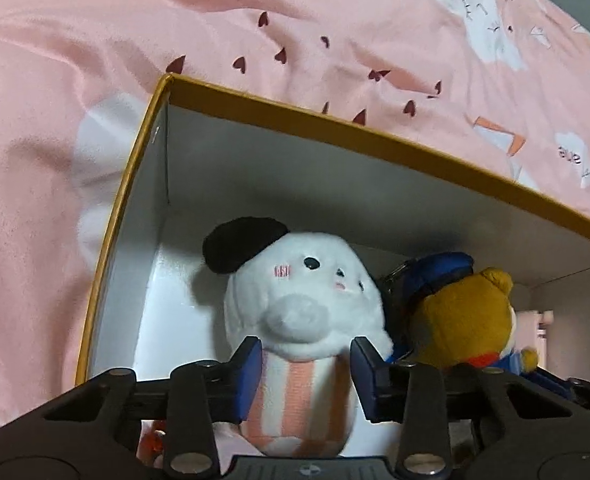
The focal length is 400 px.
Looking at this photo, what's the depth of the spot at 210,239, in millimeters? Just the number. 190
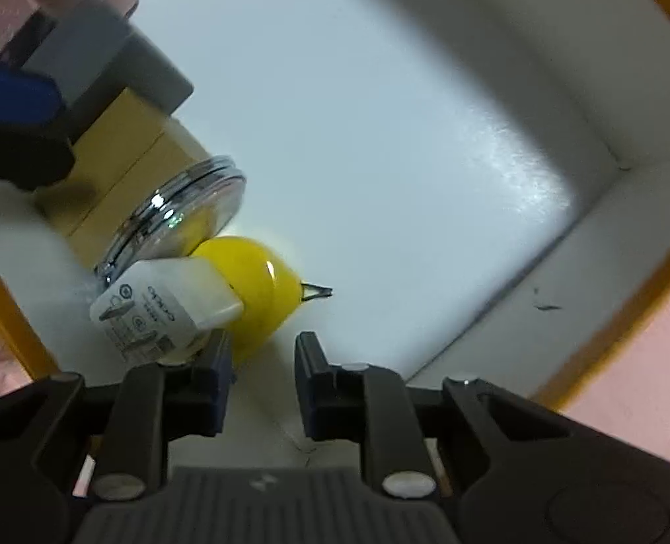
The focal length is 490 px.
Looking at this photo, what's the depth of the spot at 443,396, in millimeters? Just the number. 95
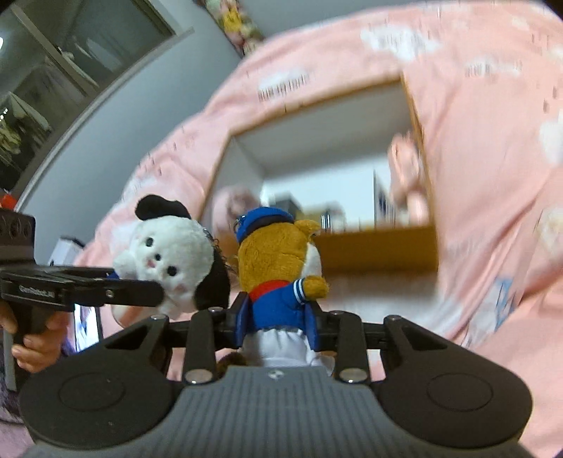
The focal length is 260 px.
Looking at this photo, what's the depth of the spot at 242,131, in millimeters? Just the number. 423
